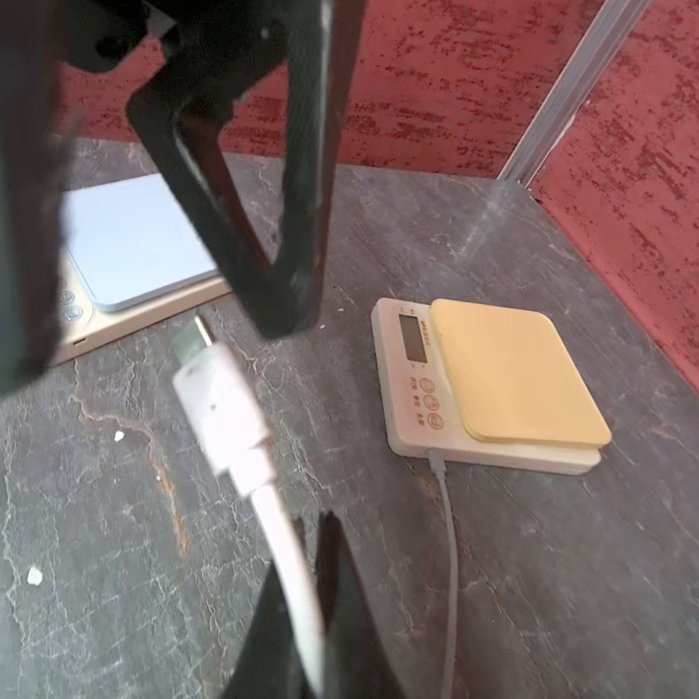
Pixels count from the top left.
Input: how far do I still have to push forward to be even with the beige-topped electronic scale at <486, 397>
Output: around 210 mm
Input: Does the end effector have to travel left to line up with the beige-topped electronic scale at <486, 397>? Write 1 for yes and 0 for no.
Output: 0
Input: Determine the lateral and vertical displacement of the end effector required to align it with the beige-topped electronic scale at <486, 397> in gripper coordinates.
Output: 143 mm to the right, then 125 mm down
